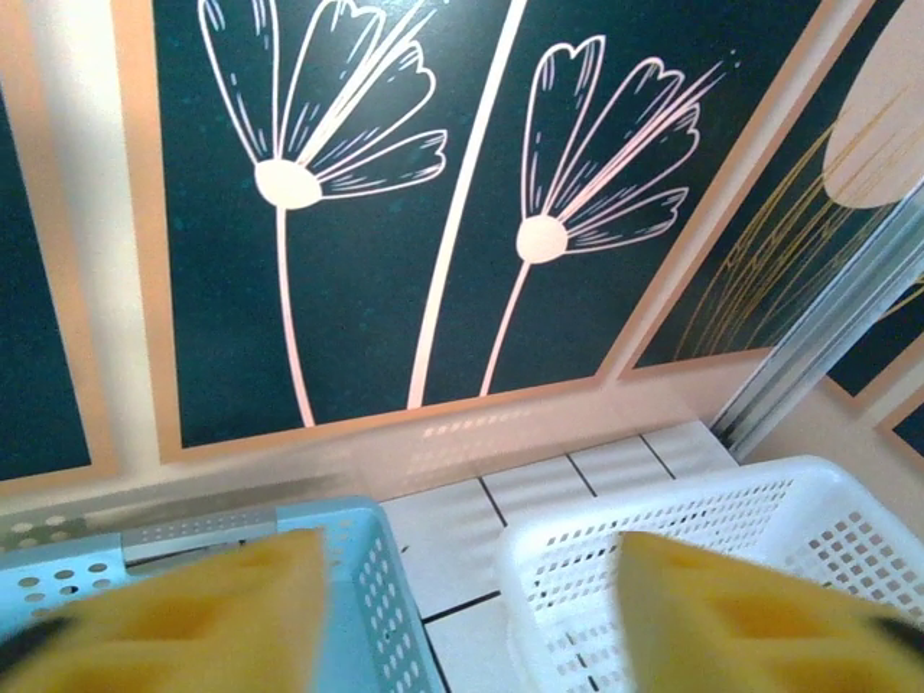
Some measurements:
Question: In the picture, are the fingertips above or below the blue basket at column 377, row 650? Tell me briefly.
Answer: The fingertips appear above the blue basket at column 377, row 650 in the picture.

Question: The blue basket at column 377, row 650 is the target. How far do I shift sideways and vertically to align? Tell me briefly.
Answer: Adjust 0.054 metres to the left and 0.255 metres down.

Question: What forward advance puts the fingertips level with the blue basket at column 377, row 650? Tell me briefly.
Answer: The blue basket at column 377, row 650: 0.166 metres.

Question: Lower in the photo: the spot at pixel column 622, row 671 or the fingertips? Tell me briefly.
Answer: The spot at pixel column 622, row 671 is lower in the photo.

